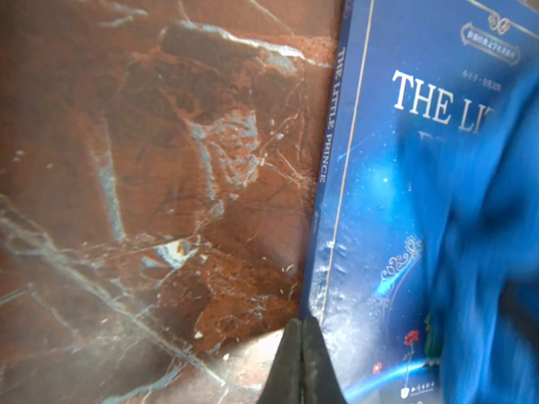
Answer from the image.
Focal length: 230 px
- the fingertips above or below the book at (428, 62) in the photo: below
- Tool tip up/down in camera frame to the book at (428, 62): up
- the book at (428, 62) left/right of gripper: right
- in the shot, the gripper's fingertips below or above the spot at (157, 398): above
